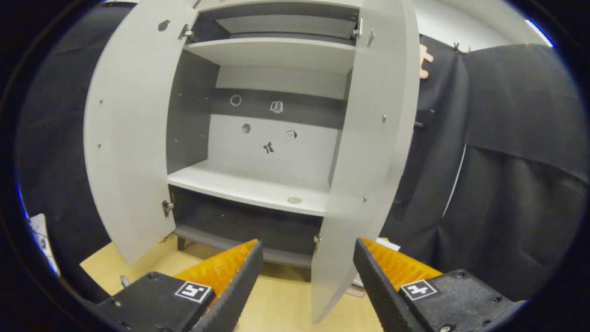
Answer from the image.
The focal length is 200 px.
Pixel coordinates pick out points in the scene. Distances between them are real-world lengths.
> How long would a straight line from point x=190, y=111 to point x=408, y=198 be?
distance from point x=190, y=111 to point x=408, y=198 is roughly 115.8 centimeters
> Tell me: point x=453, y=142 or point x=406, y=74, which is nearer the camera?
Comparing point x=453, y=142 and point x=406, y=74, the smaller distance from the camera belongs to point x=406, y=74.
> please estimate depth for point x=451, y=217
From the viewpoint of this photo, point x=451, y=217 is 83.3 centimeters away.
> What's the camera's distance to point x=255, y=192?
Point x=255, y=192 has a depth from the camera of 53.6 centimeters.
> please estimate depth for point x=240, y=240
The distance from the camera to point x=240, y=240 is 60.5 centimeters.
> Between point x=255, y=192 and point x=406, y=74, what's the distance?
The estimated distance from point x=406, y=74 to point x=255, y=192 is 48.9 centimeters.
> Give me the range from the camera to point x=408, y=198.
Measured from the camera, point x=408, y=198 is 95.1 centimeters away.
